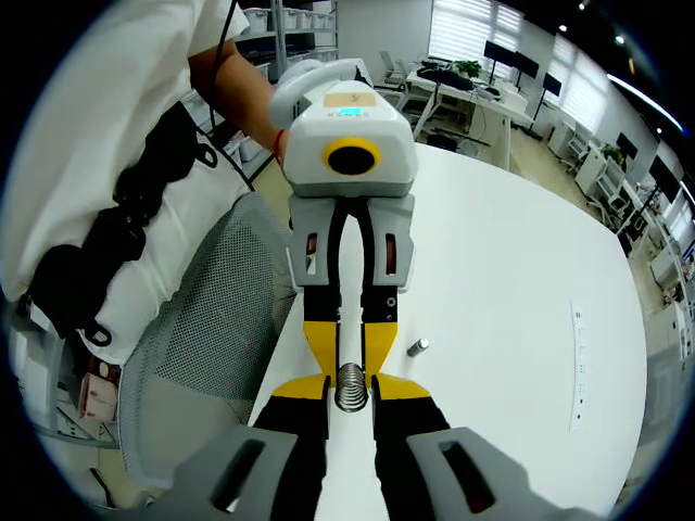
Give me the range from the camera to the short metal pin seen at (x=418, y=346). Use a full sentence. The depth at the short metal pin seen at (x=418, y=346) is 26.2 cm.
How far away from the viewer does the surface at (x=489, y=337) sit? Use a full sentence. The picture puts the surface at (x=489, y=337) at a depth of 31.6 cm.
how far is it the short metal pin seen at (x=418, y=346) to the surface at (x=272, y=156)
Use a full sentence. Between the short metal pin seen at (x=418, y=346) and the surface at (x=272, y=156), the distance is 209.4 cm.
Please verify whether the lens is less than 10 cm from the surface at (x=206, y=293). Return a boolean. False
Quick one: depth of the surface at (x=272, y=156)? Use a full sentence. Along the camera's viewing axis, the surface at (x=272, y=156) is 182.9 cm out.
